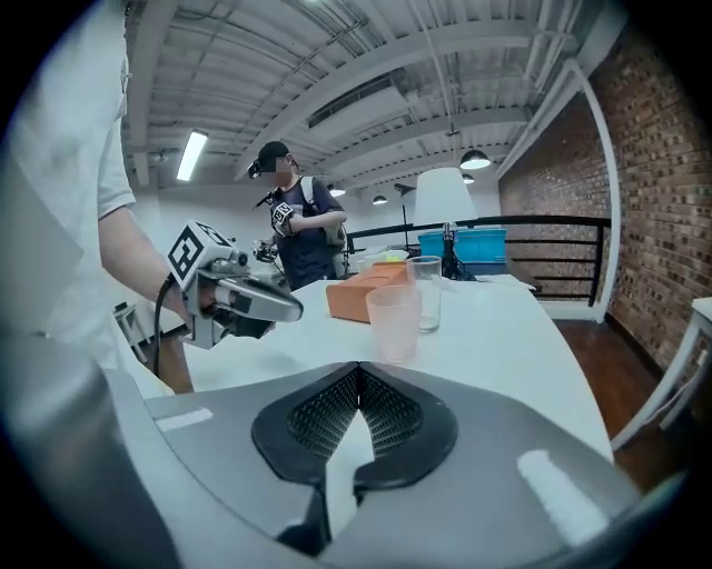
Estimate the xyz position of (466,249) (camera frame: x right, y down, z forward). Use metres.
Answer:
(0.491, -0.144, 0.680)

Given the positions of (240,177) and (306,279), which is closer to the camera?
(306,279)

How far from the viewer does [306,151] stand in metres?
3.09

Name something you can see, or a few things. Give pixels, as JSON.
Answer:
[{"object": "red-brown brick wall", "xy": [655, 201]}]

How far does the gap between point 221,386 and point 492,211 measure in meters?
6.39

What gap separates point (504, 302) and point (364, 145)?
417.6 centimetres

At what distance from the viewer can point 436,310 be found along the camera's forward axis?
0.890 ft

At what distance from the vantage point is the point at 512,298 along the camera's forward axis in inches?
12.63

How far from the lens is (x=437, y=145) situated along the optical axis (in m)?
3.36

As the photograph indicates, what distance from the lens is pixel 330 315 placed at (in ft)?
1.34

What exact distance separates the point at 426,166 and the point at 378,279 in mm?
5244

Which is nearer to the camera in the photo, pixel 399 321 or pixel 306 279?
pixel 399 321

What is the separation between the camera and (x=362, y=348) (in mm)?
278

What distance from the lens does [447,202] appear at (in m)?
0.43

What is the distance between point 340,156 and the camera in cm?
344.7

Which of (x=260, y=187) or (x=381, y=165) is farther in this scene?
(x=381, y=165)

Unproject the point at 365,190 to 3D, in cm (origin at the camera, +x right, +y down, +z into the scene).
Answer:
(23.7, -299.3, 515.1)

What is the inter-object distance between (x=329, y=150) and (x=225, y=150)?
87.23 inches
